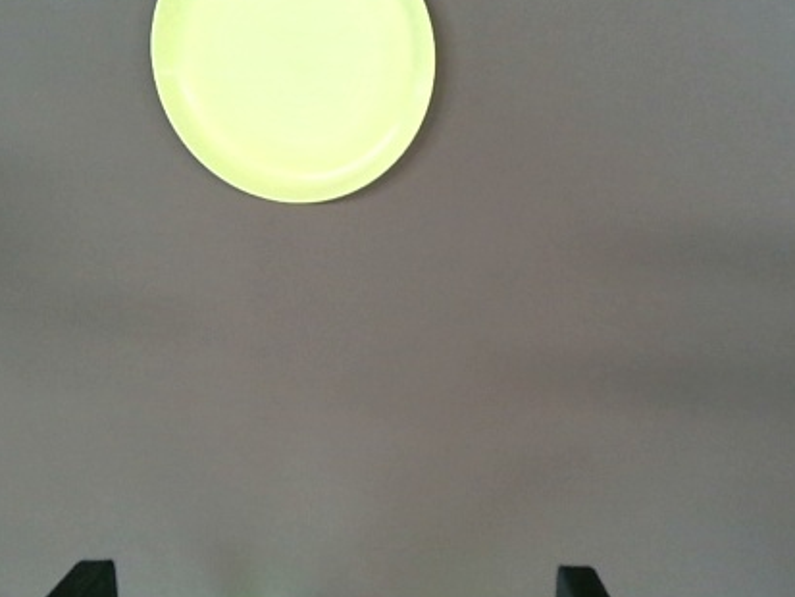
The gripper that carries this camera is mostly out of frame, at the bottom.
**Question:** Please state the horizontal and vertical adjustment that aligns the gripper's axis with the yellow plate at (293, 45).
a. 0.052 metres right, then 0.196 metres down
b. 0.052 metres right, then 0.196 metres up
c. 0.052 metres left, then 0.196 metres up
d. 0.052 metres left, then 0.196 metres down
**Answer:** c

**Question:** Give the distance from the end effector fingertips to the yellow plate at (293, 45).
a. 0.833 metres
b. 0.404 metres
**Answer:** b

